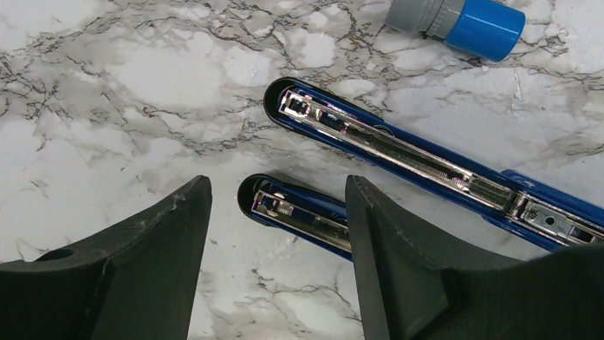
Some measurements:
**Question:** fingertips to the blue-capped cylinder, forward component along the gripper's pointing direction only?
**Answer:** 7.9 cm

